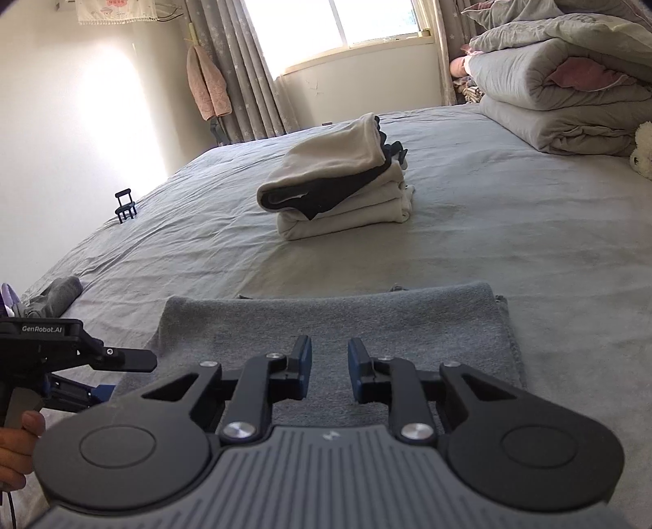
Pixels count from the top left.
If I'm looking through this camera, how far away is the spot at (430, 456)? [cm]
4.9 cm
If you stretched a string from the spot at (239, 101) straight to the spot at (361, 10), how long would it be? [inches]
50.4 in
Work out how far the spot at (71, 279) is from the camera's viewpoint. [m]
0.471 m
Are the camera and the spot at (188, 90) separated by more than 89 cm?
Yes
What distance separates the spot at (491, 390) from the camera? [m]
0.072 m
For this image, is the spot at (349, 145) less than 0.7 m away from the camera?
Yes
